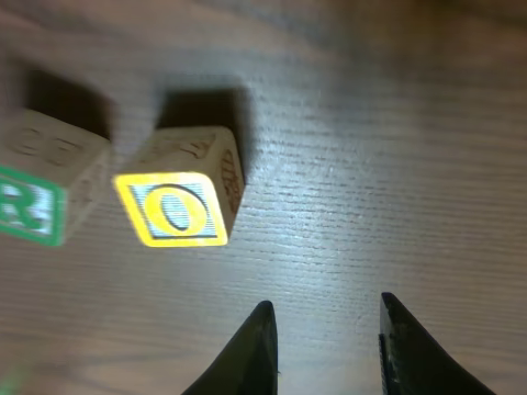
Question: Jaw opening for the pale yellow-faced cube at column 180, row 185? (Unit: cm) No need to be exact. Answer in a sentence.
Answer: I'd estimate 4cm.

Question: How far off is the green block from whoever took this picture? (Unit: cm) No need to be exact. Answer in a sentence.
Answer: I'd say 11cm.

